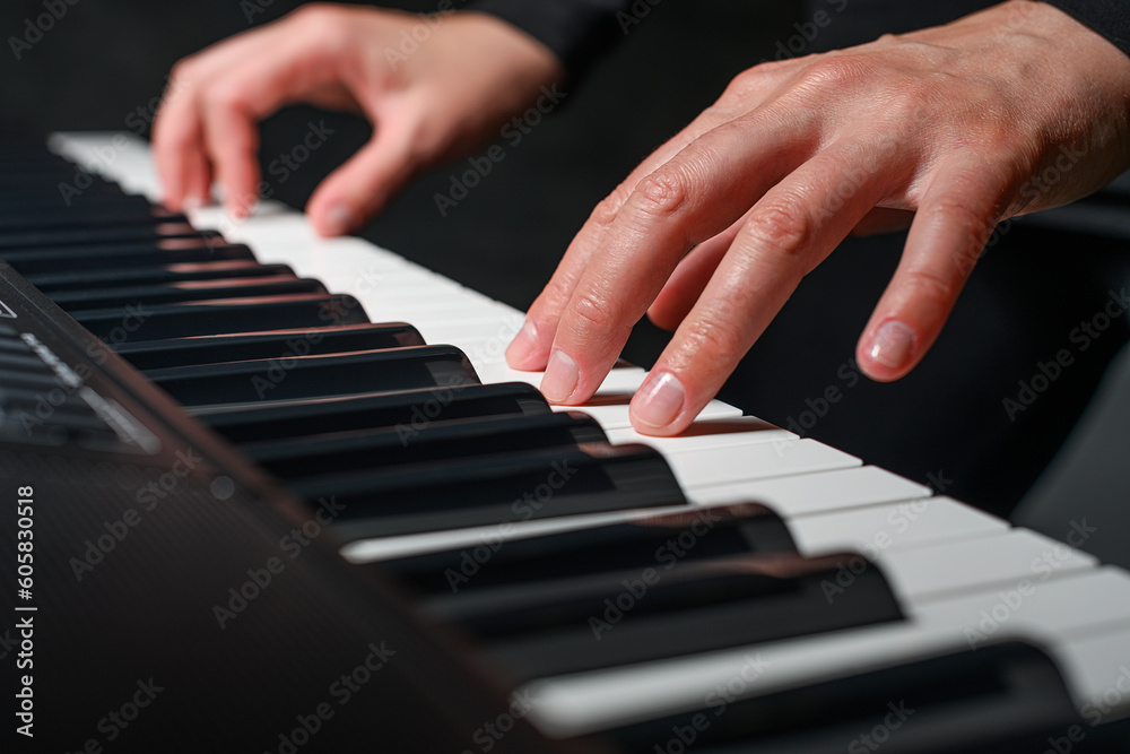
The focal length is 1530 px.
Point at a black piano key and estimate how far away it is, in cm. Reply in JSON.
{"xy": [662, 611], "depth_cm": 23.0}
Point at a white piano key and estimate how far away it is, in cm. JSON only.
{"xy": [817, 491], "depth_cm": 27.4}
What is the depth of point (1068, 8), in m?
0.37
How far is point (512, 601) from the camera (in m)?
0.23
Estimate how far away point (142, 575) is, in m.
0.24
